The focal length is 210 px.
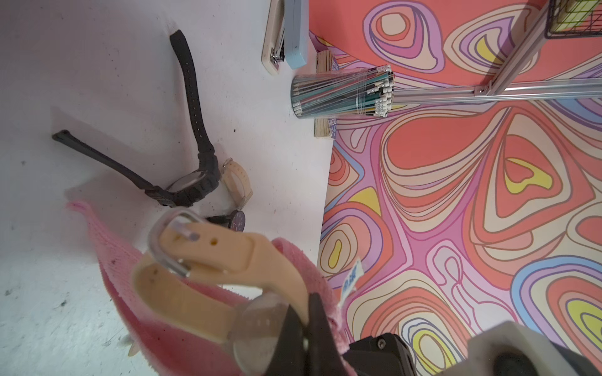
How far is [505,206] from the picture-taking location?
56.3 centimetres

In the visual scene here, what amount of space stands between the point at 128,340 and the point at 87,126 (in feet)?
0.60

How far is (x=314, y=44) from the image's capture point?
0.55 m

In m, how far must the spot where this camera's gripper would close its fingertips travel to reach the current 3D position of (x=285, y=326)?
0.02

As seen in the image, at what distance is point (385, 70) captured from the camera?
36.1 centimetres

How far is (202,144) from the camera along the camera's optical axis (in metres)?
0.23

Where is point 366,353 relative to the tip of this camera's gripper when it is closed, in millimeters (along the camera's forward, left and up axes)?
(40, -41, -51)

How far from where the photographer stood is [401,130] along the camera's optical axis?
0.70 m

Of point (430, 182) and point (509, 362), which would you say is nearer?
point (509, 362)

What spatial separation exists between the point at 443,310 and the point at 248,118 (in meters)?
0.69

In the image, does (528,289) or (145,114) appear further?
(528,289)

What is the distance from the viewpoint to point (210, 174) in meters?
0.21

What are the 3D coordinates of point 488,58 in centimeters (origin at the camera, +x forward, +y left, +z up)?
(52.4, -46.5, 29.9)

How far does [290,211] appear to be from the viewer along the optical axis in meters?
0.48

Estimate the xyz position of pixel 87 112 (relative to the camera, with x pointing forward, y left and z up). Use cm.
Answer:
(15.7, 16.1, 5.1)

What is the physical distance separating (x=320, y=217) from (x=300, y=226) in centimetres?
14.2

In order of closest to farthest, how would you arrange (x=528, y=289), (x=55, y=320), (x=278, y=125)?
(x=55, y=320)
(x=278, y=125)
(x=528, y=289)

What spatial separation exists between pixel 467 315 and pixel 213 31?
79.9 centimetres

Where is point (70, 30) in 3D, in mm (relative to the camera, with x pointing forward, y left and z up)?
(145, 161, 101)

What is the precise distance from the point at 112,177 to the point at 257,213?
0.22 metres

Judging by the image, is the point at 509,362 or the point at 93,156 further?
the point at 93,156

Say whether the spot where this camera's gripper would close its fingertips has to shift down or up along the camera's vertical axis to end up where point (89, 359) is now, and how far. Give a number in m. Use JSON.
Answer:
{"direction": "down", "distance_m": 0.084}

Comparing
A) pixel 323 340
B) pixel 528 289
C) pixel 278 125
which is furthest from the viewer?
pixel 528 289

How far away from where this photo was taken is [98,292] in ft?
0.57

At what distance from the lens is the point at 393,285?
0.64m

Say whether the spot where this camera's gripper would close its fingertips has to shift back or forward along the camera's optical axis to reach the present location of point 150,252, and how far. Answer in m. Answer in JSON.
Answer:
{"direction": "back", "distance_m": 0.021}

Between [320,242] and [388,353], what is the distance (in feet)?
2.03
